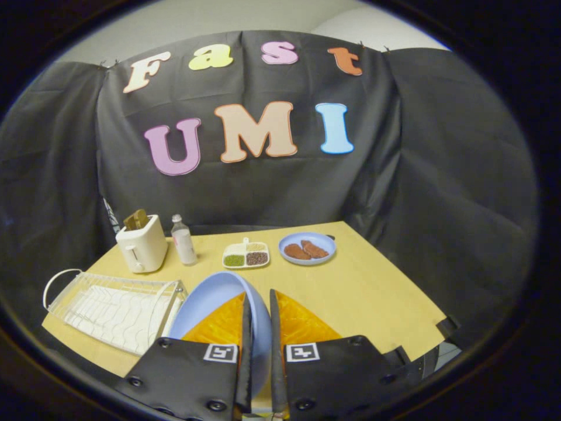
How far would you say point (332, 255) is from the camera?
0.60 metres

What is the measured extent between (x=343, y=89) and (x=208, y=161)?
32.30 inches

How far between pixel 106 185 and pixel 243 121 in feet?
2.88

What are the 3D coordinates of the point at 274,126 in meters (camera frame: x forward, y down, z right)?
(0.799, -0.444, -0.017)

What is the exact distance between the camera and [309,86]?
0.75 metres

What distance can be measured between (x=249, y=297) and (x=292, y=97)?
0.95 metres

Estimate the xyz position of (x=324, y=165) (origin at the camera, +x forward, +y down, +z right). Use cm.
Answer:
(87.3, -24.7, 20.9)

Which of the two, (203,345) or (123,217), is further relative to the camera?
(123,217)

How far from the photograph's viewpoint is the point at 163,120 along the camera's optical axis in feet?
2.34

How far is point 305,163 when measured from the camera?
34.19 inches

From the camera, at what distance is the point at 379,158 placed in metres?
0.87

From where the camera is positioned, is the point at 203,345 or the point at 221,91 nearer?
the point at 203,345

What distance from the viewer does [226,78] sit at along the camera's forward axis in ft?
2.26

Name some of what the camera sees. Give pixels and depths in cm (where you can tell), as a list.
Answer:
- small bottle (183,240): 53.6 cm
- wooden table (376,292): 42.9 cm
- light blue plate (210,303): 19.3 cm
- white wire dish rack (116,310)
- cream toaster (143,243): 47.9 cm

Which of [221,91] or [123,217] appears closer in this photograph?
[221,91]

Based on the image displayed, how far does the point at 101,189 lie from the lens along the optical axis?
74.0 cm

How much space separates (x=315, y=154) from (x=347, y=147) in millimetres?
173

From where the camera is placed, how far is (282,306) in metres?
0.11
